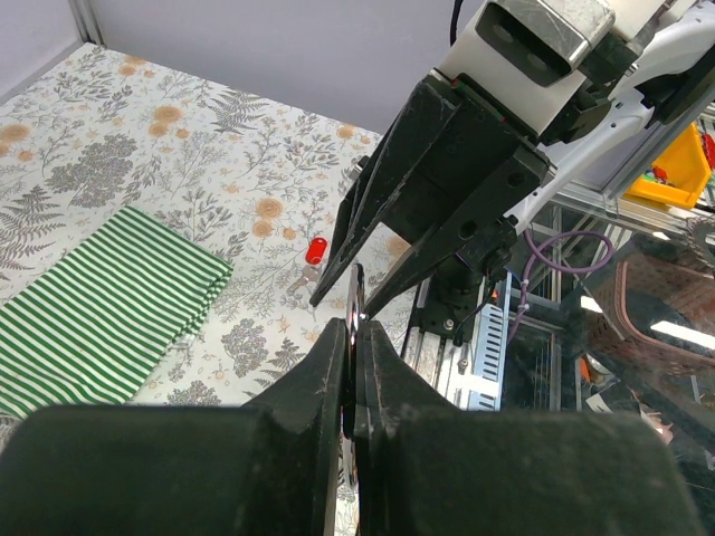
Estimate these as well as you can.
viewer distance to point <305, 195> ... 26.6 in.
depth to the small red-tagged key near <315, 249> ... 24.3 in.
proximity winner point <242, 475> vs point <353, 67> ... Point <242, 475>.
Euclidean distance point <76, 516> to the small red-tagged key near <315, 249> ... 23.3 in.
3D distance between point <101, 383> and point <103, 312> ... 3.5 in.
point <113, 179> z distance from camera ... 24.9 in.
